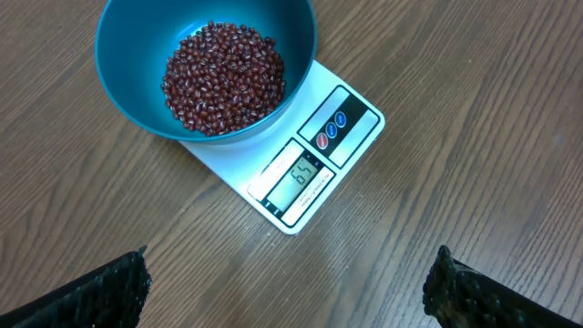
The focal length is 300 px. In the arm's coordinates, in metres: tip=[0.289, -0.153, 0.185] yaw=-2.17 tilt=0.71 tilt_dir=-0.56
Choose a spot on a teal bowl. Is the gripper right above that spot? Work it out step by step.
Teal bowl: at (144, 26)
Where the gripper would land: (297, 250)
Error right in the picture ≈ -0.135 m
Error up in the picture ≈ 0.191 m
Picture right, in the arm's axes = (cos(yaw), sin(yaw)) = (cos(-2.17), sin(-2.17)) = (-0.564, -0.826)
Picture up, in the arm's axes = (-sin(yaw), cos(yaw)) = (0.826, -0.564)
Move = error right × picture right + error up × picture up = -0.135 × (-0.564, -0.826) + 0.191 × (0.826, -0.564) = (0.234, 0.004) m
Target = tip + move = (0.289, -0.153) + (0.234, 0.004) = (0.523, -0.149) m
Distance to move = √(0.234² + 0.004²) = 0.234 m
Lined up (within 0.02 m)? 0.234 ≥ 0.02, so no
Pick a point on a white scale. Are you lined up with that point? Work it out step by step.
White scale: at (284, 168)
Where the gripper would land: (297, 250)
Error right in the picture ≈ -0.012 m
Error up in the picture ≈ 0.075 m
Picture right, in the arm's axes = (cos(yaw), sin(yaw)) = (cos(-2.17), sin(-2.17)) = (-0.564, -0.826)
Picture up, in the arm's axes = (-sin(yaw), cos(yaw)) = (0.826, -0.564)
Move = error right × picture right + error up × picture up = -0.012 × (-0.564, -0.826) + 0.075 × (0.826, -0.564) = (0.069, -0.032) m
Target = tip + move = (0.289, -0.153) + (0.069, -0.032) = (0.358, -0.185) m
Distance to move = √(0.069² + (-0.032)²) = 0.076 m
Lined up (within 0.02 m)? 0.076 ≥ 0.02, so no
